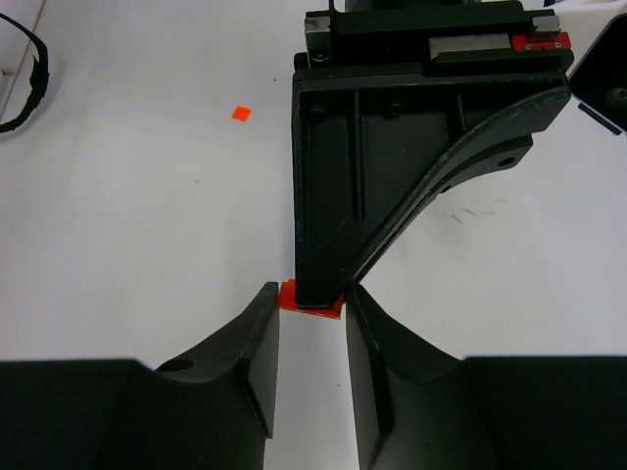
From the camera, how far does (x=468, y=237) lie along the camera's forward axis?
0.37m

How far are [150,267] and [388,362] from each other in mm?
311

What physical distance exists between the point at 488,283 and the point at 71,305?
1.203 feet

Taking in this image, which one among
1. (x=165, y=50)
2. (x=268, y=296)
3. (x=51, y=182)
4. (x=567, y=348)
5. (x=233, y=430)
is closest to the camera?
(x=233, y=430)

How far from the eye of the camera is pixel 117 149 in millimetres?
394

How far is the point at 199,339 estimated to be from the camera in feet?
1.04

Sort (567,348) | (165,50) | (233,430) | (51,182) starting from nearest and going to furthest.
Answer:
(233,430) < (567,348) < (51,182) < (165,50)

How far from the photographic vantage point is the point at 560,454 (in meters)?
0.03

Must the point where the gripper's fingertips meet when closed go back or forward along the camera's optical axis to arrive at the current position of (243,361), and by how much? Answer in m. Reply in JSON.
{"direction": "back", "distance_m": 0.070}

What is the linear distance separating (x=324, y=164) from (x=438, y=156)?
0.04 meters

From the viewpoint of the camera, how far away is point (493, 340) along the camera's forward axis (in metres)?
0.33

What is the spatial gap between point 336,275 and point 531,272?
0.974 ft

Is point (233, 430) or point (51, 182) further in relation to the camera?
point (51, 182)

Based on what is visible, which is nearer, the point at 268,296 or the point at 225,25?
the point at 268,296

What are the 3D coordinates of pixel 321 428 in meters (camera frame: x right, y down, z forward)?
(0.001, 0.144, 0.293)

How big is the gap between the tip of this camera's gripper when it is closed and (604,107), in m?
0.15

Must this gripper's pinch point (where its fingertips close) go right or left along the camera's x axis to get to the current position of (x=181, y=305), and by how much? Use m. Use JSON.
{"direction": "left", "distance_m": 0.116}

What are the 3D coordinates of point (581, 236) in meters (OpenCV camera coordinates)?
(0.261, -0.003, 0.382)

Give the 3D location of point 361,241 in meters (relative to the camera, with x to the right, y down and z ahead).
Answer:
(0.014, 0.001, 0.138)

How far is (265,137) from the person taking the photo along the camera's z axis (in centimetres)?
41.2

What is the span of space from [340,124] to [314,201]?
3.1 centimetres

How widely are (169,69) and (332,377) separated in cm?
38.9

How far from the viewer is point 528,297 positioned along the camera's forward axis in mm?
350

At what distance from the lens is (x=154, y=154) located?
39.5 cm

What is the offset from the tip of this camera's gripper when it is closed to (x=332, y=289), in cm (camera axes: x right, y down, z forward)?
(0.7, -0.4, -1.2)

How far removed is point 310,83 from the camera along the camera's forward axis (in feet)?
0.46

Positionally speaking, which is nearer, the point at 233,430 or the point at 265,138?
the point at 233,430
